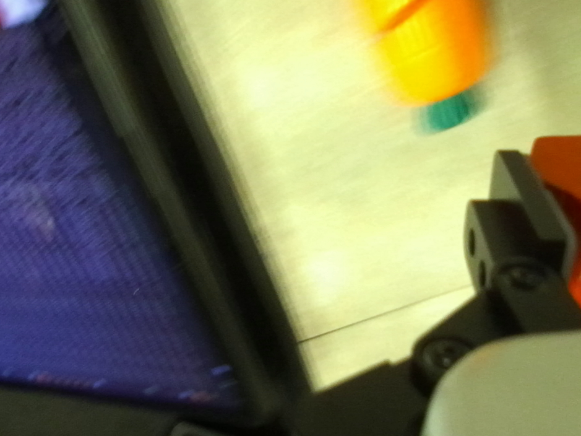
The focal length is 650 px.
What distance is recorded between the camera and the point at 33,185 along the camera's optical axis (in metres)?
0.246

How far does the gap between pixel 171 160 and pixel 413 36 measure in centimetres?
8.9

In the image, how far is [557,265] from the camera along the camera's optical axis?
116mm

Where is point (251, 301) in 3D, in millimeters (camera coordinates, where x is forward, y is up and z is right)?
(272, -34, -15)

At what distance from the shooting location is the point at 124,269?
0.253 meters

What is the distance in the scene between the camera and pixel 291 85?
0.745ft

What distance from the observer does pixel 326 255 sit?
0.263 m

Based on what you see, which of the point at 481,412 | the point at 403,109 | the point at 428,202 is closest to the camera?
the point at 481,412

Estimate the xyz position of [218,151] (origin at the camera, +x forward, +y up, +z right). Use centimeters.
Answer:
(23.8, 2.4, -2.5)

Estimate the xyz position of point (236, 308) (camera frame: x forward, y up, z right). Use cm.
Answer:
(25.3, -3.4, -2.0)

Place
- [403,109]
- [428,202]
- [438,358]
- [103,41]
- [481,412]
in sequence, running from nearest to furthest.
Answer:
[481,412]
[438,358]
[103,41]
[403,109]
[428,202]

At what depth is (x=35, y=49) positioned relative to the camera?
205 mm

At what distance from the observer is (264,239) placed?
25.8 cm

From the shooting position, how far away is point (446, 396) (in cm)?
7.8

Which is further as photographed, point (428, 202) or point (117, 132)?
point (428, 202)

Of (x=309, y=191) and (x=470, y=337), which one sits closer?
(x=470, y=337)

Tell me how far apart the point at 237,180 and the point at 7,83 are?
0.082m

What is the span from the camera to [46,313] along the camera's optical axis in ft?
0.974

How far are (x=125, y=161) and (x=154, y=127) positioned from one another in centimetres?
1.5

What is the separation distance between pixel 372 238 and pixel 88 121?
4.49 inches

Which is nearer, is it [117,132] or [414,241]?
[117,132]

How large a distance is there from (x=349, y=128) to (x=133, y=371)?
0.472 feet

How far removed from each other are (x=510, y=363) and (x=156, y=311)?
19.9 centimetres
